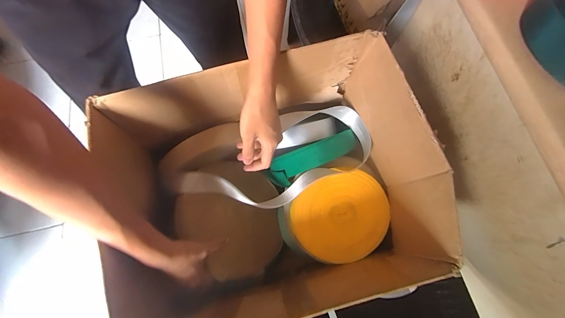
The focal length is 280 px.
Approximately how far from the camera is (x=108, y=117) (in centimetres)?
41.3

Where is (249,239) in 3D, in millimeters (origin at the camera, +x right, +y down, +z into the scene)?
(-64, 154, 531)

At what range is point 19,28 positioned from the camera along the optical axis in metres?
0.42

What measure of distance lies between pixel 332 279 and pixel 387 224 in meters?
0.16

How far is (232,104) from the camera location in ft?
1.64

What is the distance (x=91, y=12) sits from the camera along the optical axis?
0.44 metres

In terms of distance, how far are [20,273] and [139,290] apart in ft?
2.92

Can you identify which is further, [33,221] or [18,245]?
[33,221]

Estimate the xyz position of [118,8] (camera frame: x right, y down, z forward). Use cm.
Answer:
(-27.1, -24.8, 45.8)

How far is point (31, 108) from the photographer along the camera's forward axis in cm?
24.0

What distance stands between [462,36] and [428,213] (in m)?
0.26

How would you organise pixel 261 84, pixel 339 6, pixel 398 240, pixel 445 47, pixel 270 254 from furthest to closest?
pixel 339 6 > pixel 270 254 > pixel 398 240 > pixel 445 47 > pixel 261 84

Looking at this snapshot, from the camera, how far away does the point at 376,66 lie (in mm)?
441

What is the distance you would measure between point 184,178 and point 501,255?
51.1cm

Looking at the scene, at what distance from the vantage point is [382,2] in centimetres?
65.8

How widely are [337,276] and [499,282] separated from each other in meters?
0.23

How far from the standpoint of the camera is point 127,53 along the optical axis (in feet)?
1.91

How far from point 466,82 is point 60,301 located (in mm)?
1343

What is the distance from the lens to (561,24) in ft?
0.88

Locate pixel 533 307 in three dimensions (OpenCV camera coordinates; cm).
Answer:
(32.2, 19.0, 35.5)

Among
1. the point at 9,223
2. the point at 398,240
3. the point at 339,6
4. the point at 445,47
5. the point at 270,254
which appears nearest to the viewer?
the point at 445,47

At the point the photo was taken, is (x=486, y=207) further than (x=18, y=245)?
No

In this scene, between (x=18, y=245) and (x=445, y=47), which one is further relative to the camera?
(x=18, y=245)
